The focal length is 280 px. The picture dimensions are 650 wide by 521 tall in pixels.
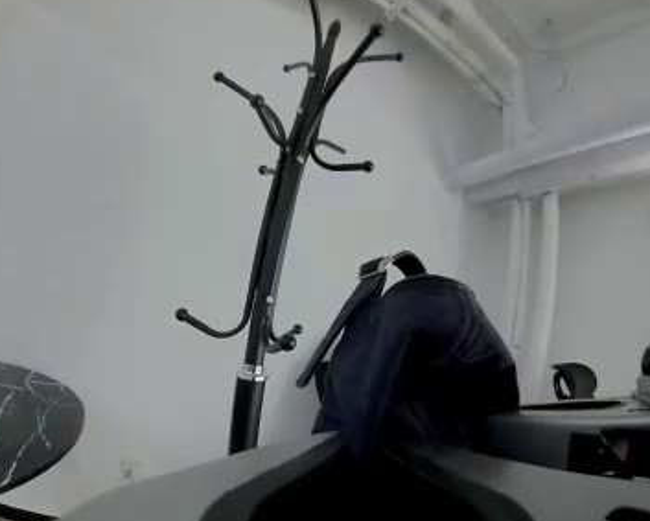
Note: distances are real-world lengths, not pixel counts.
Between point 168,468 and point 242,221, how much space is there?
990 mm

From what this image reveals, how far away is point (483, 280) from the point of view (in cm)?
160.0

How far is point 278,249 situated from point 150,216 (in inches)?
29.28

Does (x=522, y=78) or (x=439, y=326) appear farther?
(x=522, y=78)

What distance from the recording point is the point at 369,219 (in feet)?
4.311

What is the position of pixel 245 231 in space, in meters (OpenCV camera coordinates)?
(-0.305, -0.116, 1.070)

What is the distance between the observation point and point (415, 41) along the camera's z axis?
1648 mm

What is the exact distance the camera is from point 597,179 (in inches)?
39.35

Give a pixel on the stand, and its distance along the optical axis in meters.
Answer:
(278, 216), 0.463 meters

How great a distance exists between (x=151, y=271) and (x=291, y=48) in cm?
122.0

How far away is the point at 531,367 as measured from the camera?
1.096 meters

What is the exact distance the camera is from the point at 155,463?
31.62 inches

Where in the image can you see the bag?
[411,352]

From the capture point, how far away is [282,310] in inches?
42.99

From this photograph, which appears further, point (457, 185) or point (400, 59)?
point (457, 185)

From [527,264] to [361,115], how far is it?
120.1 centimetres

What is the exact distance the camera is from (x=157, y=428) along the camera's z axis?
0.836 m

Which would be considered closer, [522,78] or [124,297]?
[124,297]

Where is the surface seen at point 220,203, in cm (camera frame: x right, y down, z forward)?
(-39.8, -22.0, 104.1)
